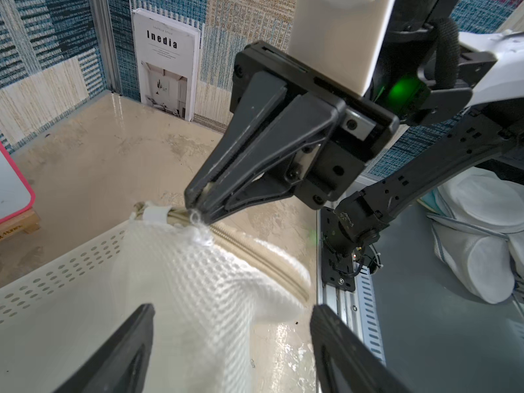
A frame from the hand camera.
Does the perforated white basket at x=32, y=298 lie closer than 11 inches to the tips of the claw?
=> no
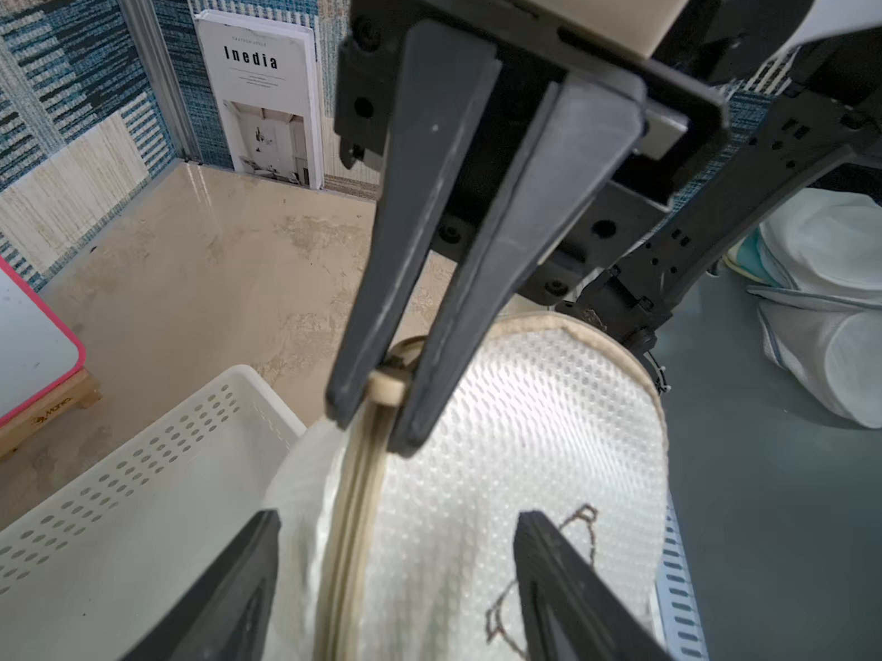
Does the white perforated basket at x=86, y=542 lie closer than 29 inches to the tips of the claw?
=> yes
